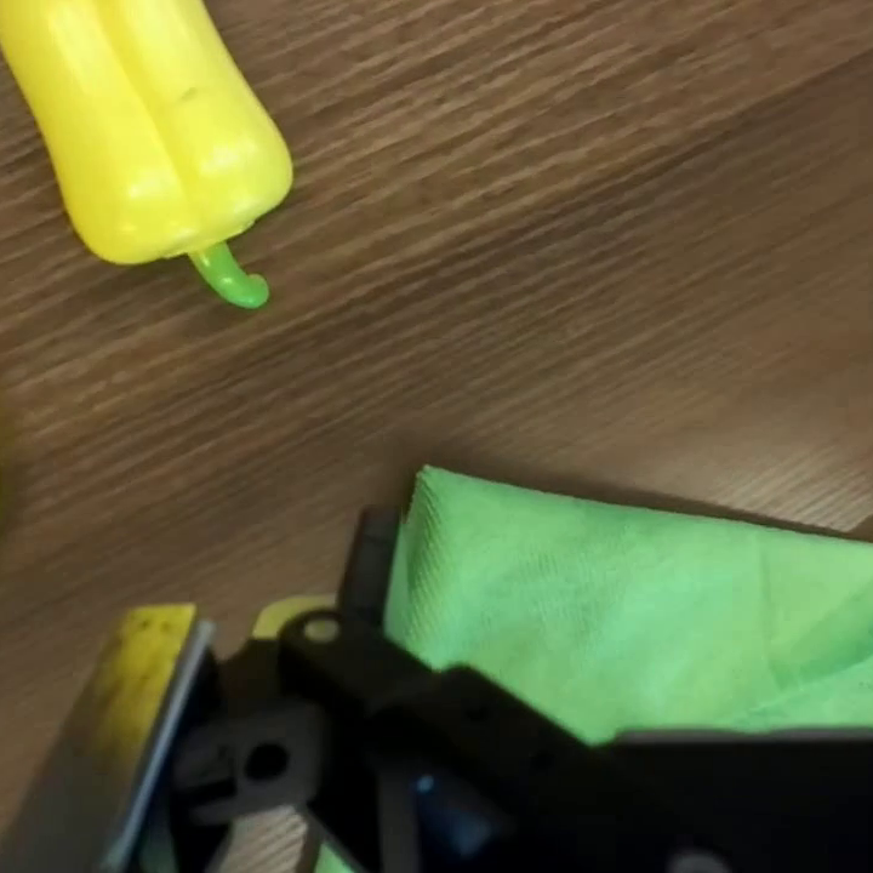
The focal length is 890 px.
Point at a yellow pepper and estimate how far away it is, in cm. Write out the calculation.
Location: (167, 149)
Edge pixels: (58, 180), (257, 99)
Apparent size = √((257 - 58)² + (180 - 99)²) = 215 px
Actual size ≈ 4.4 cm
Distance from the camera = focal length × actual size / apparent size = 890 × 4.4 / 215 = 18.2 cm
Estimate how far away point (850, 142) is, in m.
0.266
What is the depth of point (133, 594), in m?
0.236
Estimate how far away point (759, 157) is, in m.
0.258
